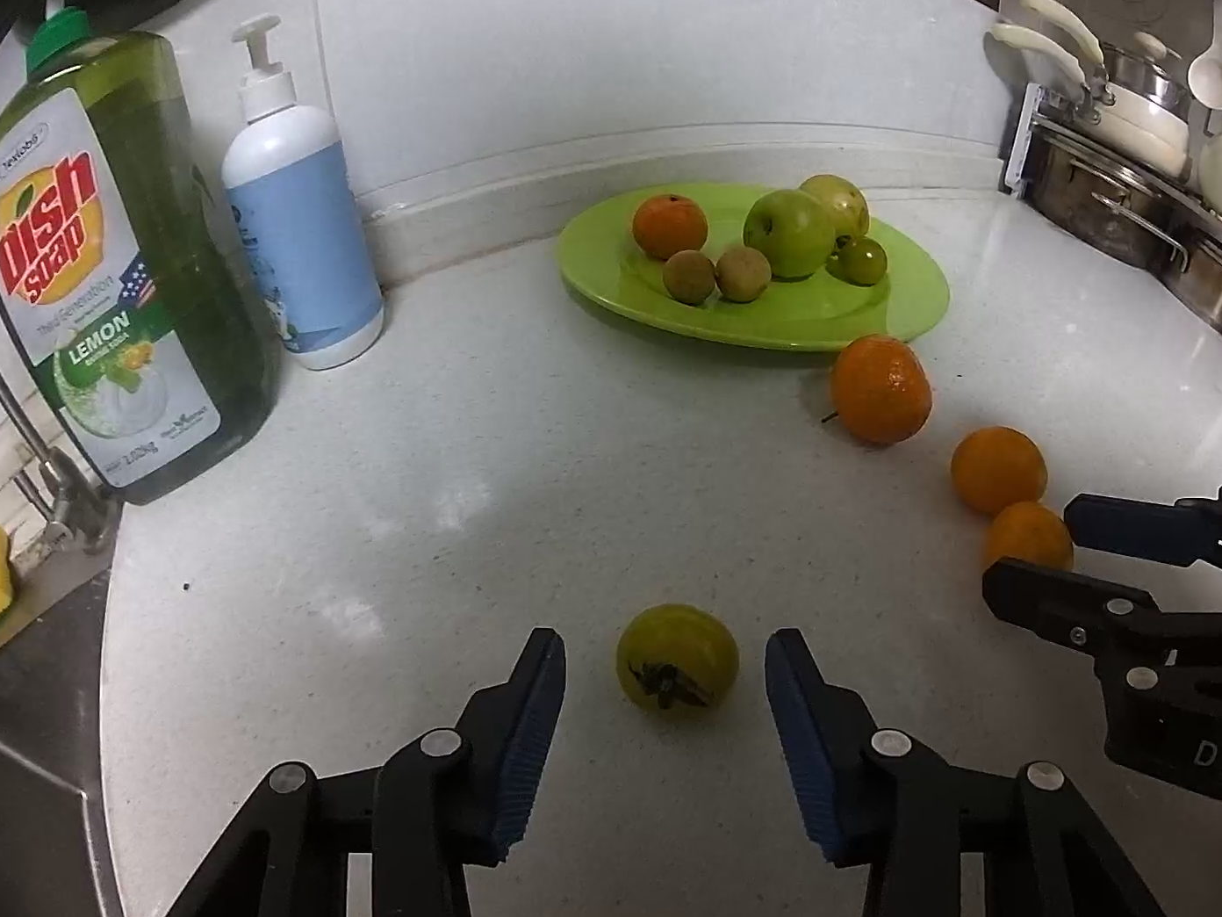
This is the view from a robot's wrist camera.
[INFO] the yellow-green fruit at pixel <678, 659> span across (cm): 3
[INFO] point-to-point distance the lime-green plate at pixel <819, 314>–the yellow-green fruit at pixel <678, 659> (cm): 20
